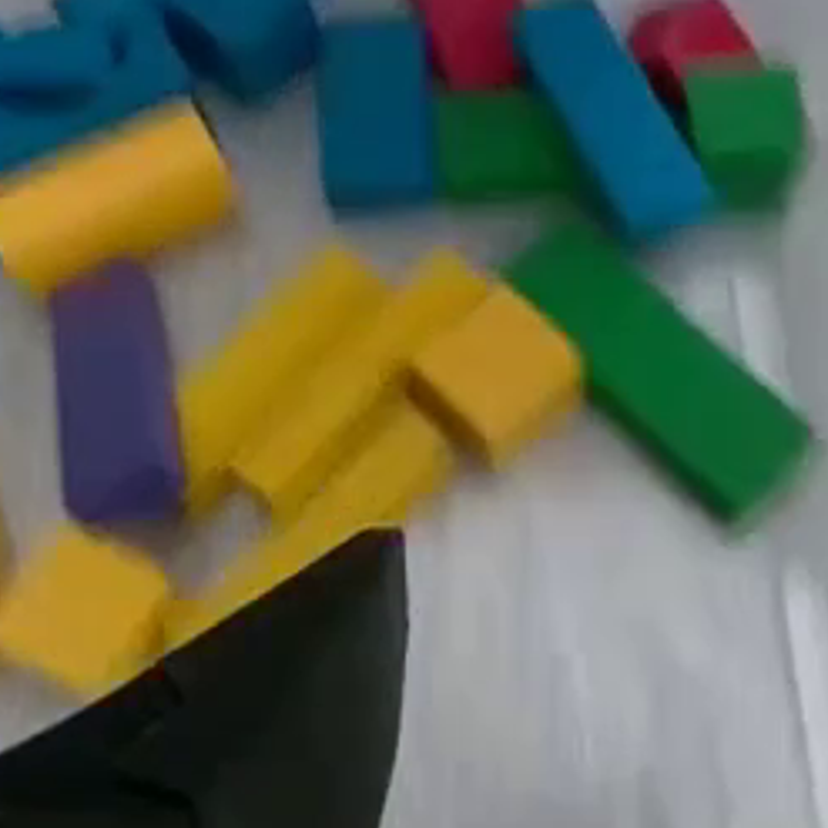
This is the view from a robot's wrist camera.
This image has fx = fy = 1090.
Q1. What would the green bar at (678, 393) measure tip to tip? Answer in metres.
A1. Looks like 0.087 m.

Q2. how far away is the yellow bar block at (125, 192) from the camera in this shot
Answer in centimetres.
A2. Around 27.3 cm.

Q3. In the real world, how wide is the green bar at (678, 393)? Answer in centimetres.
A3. Roughly 3.1 cm.

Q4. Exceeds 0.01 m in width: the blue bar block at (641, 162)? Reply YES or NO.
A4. YES

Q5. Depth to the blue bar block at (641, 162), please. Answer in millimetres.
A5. Maybe 275 mm.

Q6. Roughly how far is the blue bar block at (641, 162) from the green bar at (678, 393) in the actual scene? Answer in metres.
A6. That's roughly 0.060 m.

